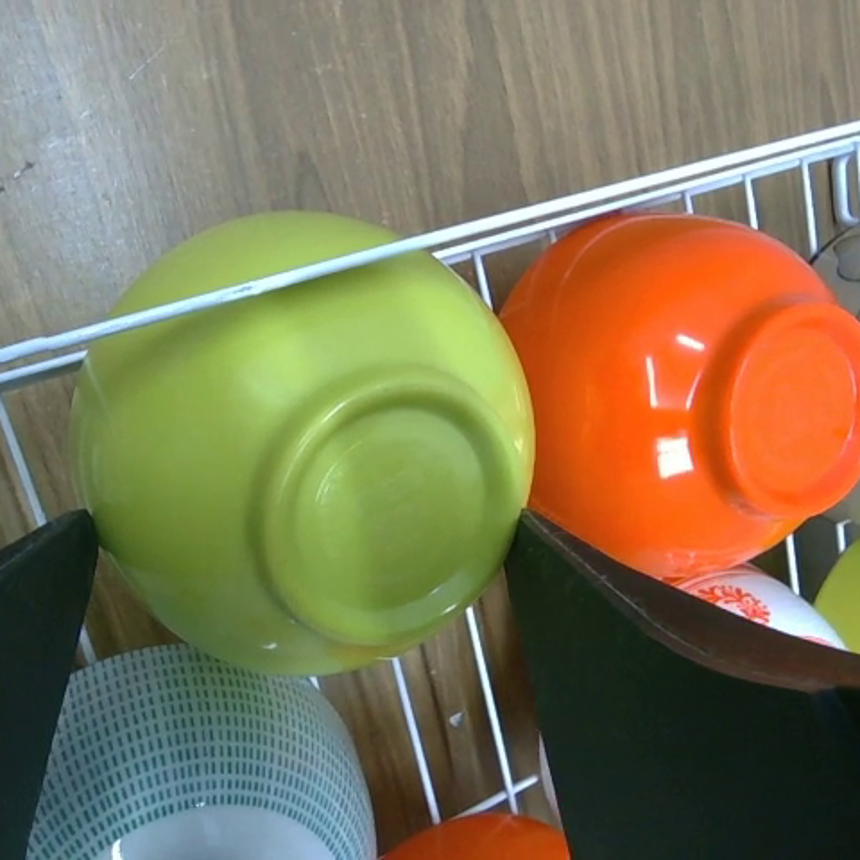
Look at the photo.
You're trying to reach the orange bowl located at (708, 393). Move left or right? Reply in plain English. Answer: Should be right.
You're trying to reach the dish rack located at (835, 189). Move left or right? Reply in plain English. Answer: Should be right.
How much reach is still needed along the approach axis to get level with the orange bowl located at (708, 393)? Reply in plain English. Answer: 1.3 inches along the approach axis.
